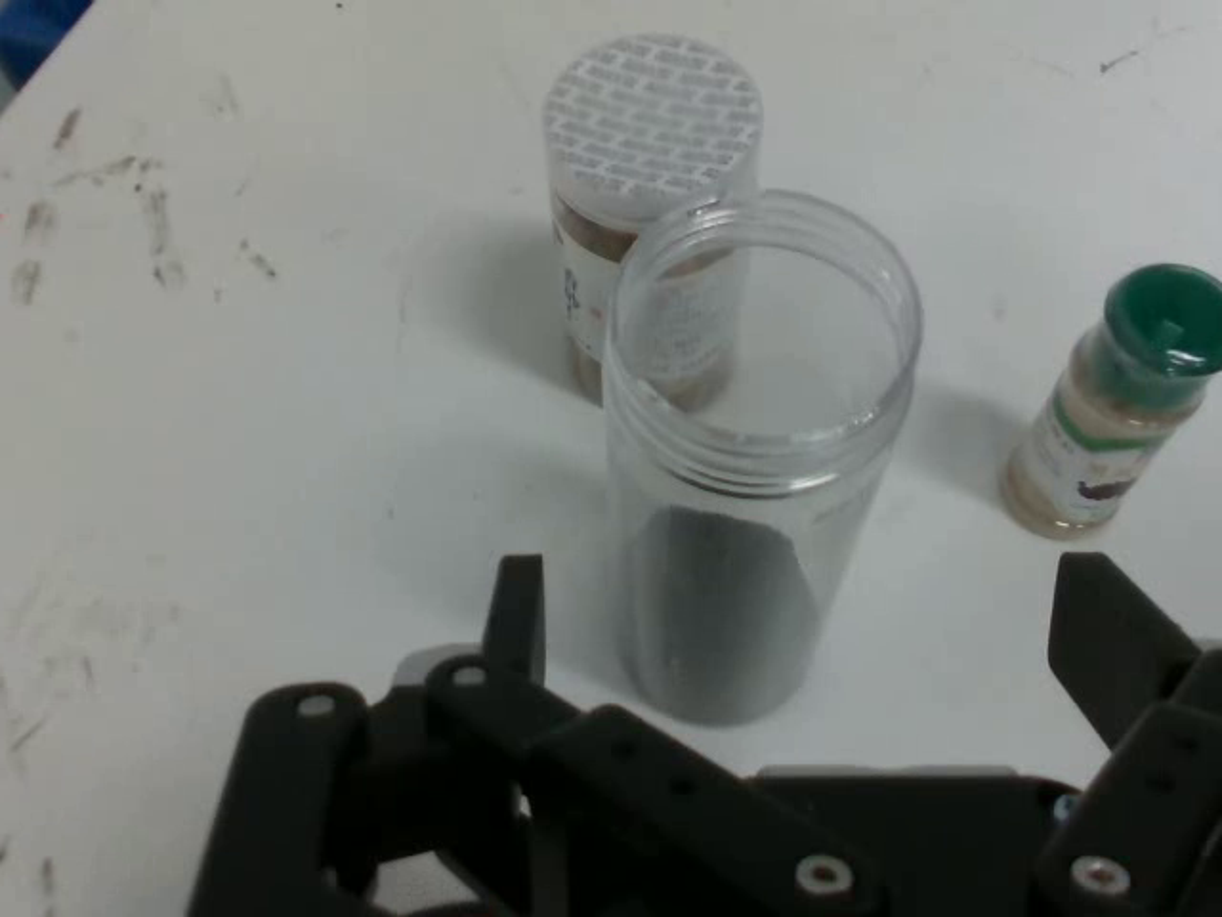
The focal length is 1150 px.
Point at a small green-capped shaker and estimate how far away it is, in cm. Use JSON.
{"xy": [1119, 402], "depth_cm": 32.7}
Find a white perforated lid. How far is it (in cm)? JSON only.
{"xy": [646, 191], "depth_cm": 31.9}
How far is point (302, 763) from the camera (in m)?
0.12
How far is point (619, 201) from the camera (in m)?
0.32
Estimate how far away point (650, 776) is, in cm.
11.0
